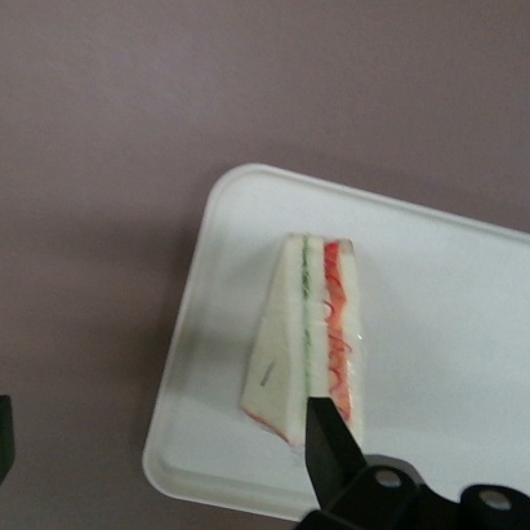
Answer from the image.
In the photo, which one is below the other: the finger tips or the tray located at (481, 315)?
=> the finger tips
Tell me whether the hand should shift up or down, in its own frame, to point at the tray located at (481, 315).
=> down
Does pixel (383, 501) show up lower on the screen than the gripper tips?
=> yes
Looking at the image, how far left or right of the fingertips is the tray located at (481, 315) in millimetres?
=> 228 millimetres to the right
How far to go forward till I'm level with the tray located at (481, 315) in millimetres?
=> ~212 millimetres
